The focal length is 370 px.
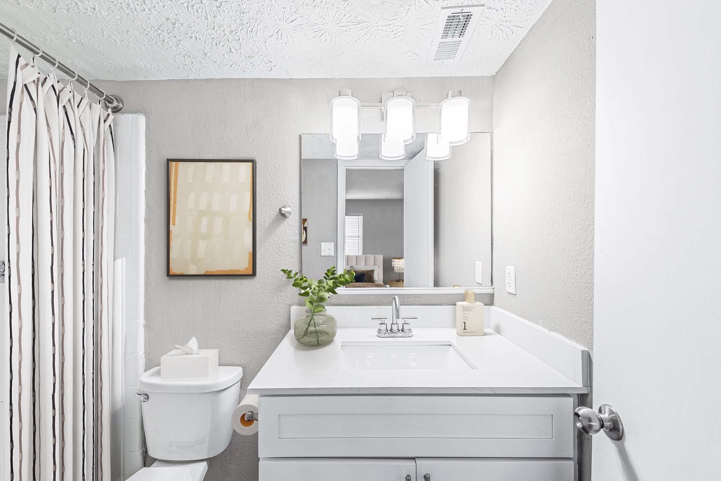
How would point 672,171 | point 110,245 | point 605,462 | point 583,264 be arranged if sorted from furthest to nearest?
point 110,245, point 583,264, point 605,462, point 672,171

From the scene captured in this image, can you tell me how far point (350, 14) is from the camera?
124 cm

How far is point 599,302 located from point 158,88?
188 centimetres

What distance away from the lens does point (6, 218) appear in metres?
1.16

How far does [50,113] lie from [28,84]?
0.36 ft

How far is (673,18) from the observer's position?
52 cm

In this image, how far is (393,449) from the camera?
3.33 feet

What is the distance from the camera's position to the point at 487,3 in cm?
119

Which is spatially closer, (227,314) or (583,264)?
(583,264)

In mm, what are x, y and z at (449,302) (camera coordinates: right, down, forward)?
(413, 286, 1708)

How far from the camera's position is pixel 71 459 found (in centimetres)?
129

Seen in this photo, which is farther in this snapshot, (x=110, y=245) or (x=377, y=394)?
(x=110, y=245)

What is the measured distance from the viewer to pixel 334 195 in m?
1.68

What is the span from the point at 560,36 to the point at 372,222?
945mm

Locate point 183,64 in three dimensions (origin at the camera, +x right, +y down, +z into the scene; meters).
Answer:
(-0.75, -0.75, 1.57)

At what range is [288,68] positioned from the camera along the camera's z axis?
161 centimetres

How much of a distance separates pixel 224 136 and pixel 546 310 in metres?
1.50

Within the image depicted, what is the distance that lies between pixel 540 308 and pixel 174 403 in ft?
4.68

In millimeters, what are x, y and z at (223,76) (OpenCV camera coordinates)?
(-623, -746, 1676)

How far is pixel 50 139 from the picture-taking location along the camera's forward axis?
4.03ft

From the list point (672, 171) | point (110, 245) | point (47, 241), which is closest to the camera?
point (672, 171)

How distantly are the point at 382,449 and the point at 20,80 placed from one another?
152cm

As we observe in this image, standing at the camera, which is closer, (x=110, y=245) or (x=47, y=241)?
(x=47, y=241)
